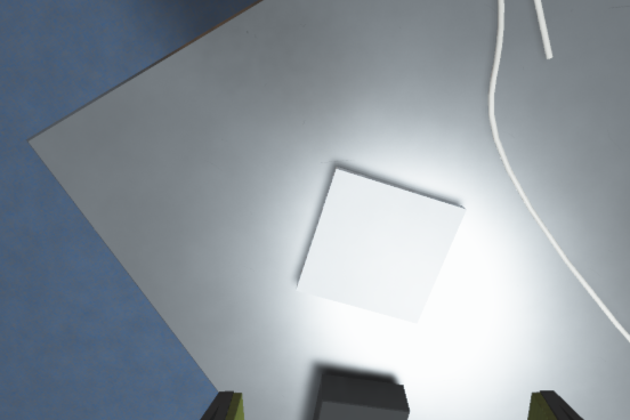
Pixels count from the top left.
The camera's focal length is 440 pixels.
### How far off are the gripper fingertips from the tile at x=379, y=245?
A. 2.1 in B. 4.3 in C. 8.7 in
C.

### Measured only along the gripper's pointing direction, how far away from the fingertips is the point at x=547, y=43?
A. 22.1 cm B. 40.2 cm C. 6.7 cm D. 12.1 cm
A.

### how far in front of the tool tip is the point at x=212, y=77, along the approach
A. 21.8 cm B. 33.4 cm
A.

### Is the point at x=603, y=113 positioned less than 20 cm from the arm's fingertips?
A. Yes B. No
B.

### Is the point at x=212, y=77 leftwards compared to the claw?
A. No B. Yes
B.

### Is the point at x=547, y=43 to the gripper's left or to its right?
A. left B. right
B.

